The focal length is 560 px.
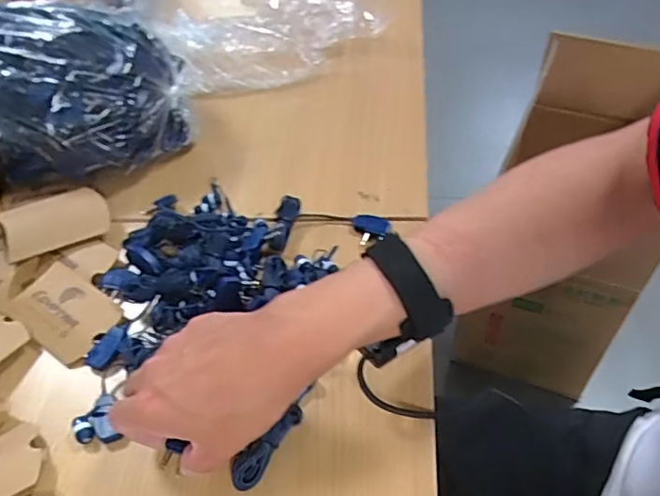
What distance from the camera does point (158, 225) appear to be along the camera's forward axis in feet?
1.612

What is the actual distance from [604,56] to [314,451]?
1070 millimetres

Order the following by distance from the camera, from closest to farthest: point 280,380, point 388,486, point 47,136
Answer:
point 280,380
point 388,486
point 47,136

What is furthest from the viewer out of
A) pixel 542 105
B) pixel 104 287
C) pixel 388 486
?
pixel 542 105

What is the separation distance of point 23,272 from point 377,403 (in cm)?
32.7

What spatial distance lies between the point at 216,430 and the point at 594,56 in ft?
3.643

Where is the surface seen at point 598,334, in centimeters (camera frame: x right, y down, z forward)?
(52.3, 16.8, 102.4)

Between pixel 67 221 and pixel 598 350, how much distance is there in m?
0.950

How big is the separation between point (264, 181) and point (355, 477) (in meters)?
0.430

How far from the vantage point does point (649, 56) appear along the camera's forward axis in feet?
3.583

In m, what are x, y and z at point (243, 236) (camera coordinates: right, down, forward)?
(-0.073, -0.008, 0.498)

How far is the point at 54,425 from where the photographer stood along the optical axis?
0.418 meters

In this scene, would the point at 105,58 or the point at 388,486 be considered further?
the point at 105,58

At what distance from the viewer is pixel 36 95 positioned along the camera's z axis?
1.742ft

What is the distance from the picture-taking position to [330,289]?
1.049ft

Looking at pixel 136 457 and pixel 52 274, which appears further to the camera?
pixel 52 274

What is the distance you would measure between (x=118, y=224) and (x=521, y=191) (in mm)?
378

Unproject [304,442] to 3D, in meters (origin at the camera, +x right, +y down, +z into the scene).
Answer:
(-0.017, 0.133, 0.376)

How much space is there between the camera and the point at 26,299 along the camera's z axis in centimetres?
47.3

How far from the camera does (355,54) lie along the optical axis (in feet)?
2.306

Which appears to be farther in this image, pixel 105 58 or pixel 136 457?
pixel 105 58

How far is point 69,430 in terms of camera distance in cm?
41.2

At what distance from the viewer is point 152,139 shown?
22.43 inches
